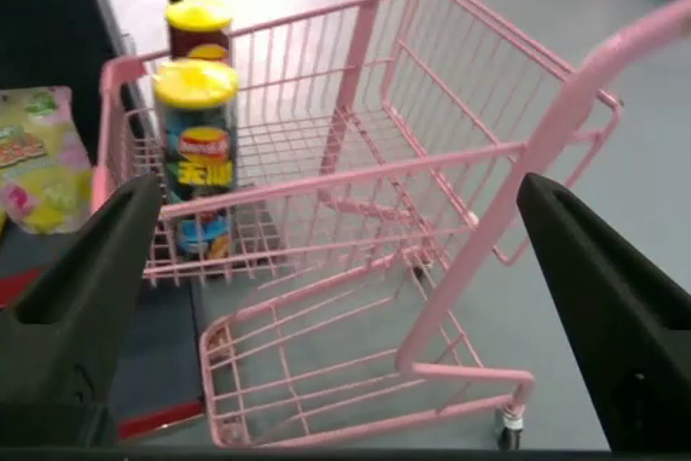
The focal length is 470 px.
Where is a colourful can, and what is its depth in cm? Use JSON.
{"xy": [199, 17], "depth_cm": 47.5}
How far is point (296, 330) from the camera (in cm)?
106.3
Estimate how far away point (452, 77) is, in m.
1.915
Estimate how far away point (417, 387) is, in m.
0.983
